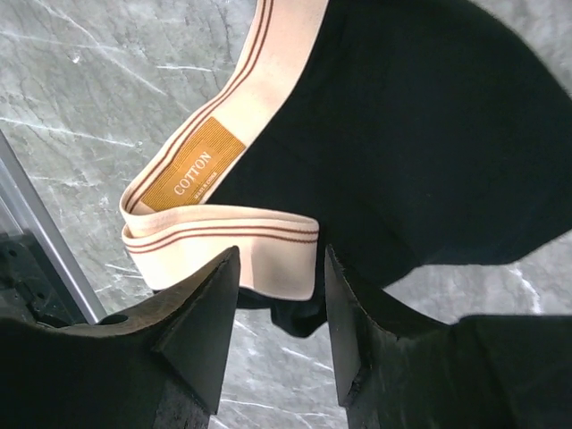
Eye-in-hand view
Please tell me whether the waistband seen at <223, 229> or the surface at <147, 415> is farther from the camera.
Answer:
the waistband seen at <223, 229>
Find the distance between the surface at <246, 394> and the camera. No need to be exact.
Answer:
0.31 m
Under 0.063 m from the camera, the surface at <370, 297>? Answer yes or no.
Answer:
no
The waistband seen at <223, 229> from the surface at <147, 415>, distance? No need to be exact.
Answer:
0.10 m
Please give distance of the surface at <313, 197> from the surface at <496, 88>. No need to be exact.
Answer:
0.10 m
